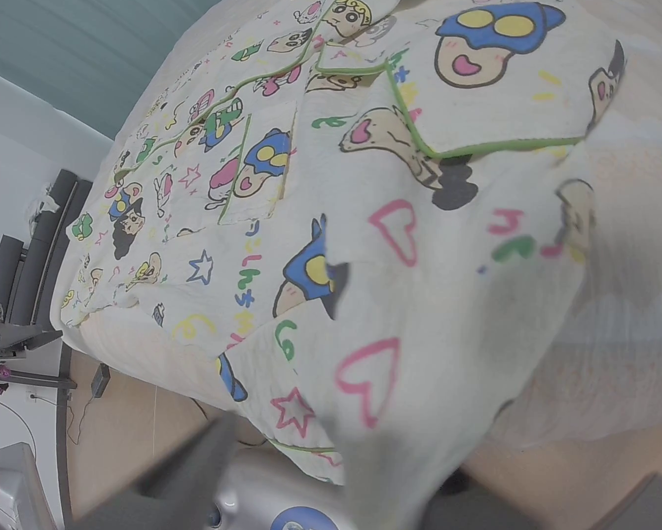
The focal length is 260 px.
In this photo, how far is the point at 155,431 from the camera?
0.677 meters

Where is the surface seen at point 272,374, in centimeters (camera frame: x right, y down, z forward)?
(-2.6, 5.0, 10.8)

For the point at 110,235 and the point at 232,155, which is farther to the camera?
the point at 110,235

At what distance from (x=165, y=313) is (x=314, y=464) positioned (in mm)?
129

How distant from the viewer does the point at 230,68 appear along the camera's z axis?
226 millimetres

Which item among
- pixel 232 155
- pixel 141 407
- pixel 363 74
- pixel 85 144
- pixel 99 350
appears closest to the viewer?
pixel 363 74

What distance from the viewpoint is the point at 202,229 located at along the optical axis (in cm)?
15.2

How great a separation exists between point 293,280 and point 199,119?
0.719ft

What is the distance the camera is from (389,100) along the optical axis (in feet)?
0.322

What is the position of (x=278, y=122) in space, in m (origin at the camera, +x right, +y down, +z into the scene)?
(-0.031, -0.092, 0.151)

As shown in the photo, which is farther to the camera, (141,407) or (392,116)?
(141,407)

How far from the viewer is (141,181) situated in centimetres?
23.0

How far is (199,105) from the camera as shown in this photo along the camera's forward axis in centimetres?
23.6

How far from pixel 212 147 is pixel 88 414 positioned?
72.76 inches

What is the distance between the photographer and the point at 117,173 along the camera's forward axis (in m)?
0.272

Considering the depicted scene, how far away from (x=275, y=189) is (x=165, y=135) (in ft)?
0.745

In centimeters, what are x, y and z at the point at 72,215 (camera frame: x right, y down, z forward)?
(-187.1, -40.7, 128.9)

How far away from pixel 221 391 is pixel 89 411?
5.802 ft

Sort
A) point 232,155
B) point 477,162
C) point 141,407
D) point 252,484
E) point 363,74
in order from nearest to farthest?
1. point 477,162
2. point 363,74
3. point 232,155
4. point 252,484
5. point 141,407

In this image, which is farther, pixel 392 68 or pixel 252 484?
pixel 252 484

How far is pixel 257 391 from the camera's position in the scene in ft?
0.363

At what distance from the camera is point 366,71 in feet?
0.380

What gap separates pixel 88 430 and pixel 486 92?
201.4 centimetres
